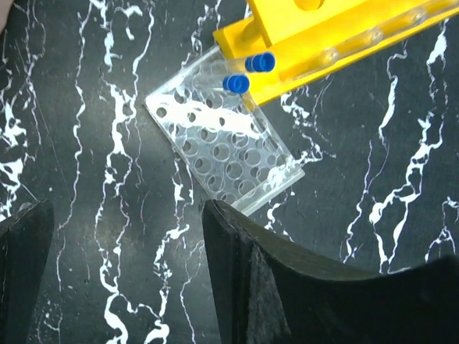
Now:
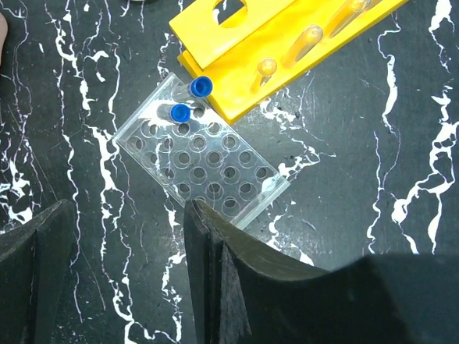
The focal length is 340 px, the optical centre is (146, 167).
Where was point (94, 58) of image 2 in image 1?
[127, 13]
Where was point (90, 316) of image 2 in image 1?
[71, 284]
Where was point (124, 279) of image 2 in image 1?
[116, 249]
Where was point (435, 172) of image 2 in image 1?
[408, 184]
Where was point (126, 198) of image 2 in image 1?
[133, 165]
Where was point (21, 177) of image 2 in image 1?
[17, 124]
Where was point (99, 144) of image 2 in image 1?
[115, 104]
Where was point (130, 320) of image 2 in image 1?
[115, 292]
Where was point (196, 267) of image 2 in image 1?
on the gripper
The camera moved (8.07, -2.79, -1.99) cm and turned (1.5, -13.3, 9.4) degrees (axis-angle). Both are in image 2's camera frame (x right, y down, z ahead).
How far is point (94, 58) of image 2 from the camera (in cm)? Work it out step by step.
Match in image 1: (127, 13)
Lens distortion: small
Without the rotation = (127, 13) rotated by (-1.5, 13.3, -9.4) degrees = (182, 21)
Disparity in x = 182 - 94 = 88 px
Pixels from centre = 182 - 146 = 36 px
Depth = (focal length * move right - pixels from centre * move ahead) / disparity = (340 * 8.07 - 36 * (-1.99)) / 88 = (2743.8 - (-71.64)) / 88 = 2815.44 / 88 = 32.0 cm
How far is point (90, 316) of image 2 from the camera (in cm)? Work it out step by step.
Match in image 1: (71, 284)
Lens distortion: small
Without the rotation = (71, 284) rotated by (-1.5, 13.3, -9.4) degrees = (171, 296)
Disparity in x = 171 - 90 = 81 px
Pixels from centre = 171 - 146 = 25 px
Depth = (focal length * move right - pixels from centre * move ahead) / disparity = (340 * 8.07 - 25 * (-1.99)) / 81 = (2743.8 - (-49.75)) / 81 = 2793.55 / 81 = 34.5 cm
